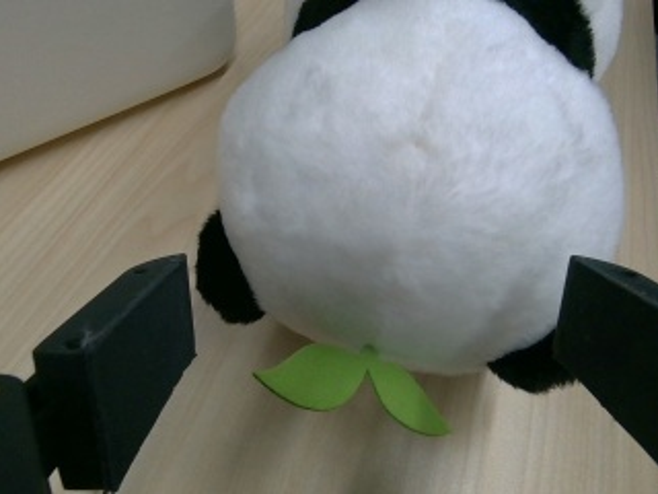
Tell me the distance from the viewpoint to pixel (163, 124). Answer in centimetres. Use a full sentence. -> From where the picture was taken, pixel (163, 124) is about 26.0 cm away.
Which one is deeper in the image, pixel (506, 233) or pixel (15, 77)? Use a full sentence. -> From the camera's viewpoint, the farther of pixel (15, 77) and pixel (506, 233) is pixel (15, 77).
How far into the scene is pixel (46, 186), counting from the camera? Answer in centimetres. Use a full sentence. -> The distance between the lens and pixel (46, 186) is 23.4 cm.
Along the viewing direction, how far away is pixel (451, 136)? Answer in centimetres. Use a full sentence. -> Pixel (451, 136) lies at roughly 10.8 cm from the camera.
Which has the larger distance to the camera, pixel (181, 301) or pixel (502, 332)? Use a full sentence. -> Out of pixel (181, 301) and pixel (502, 332), the one further from the camera is pixel (502, 332).
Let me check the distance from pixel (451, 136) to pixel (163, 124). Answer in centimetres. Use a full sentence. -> Pixel (163, 124) lies at a distance from pixel (451, 136) of about 20.3 cm.
